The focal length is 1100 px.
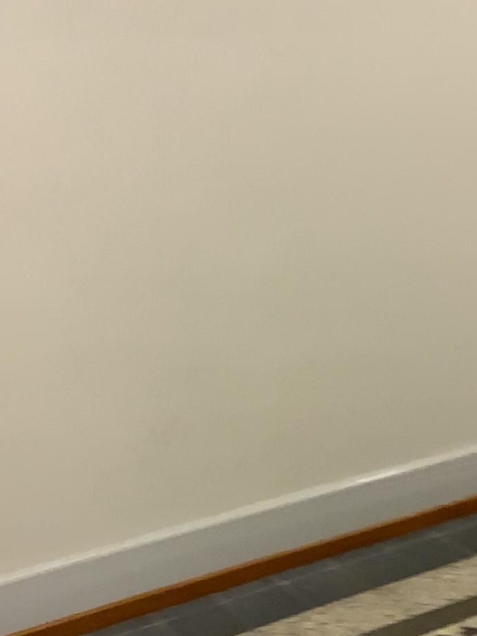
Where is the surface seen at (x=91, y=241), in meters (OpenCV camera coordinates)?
(-0.39, -0.20, 2.97)

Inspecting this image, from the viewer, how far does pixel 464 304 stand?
366 centimetres

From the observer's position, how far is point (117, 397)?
3.09m

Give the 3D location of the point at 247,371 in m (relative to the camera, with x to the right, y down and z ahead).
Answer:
(0.03, 0.16, 3.29)

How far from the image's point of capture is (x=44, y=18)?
282 cm

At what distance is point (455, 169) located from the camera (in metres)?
3.53

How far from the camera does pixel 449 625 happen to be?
2.95 metres

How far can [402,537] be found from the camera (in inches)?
139

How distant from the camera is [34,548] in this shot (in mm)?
3028

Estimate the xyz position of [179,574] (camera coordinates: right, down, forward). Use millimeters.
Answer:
(-176, 762, 3247)

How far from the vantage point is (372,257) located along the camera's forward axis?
3.43 meters

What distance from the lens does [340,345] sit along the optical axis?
343 centimetres

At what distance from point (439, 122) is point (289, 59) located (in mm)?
581
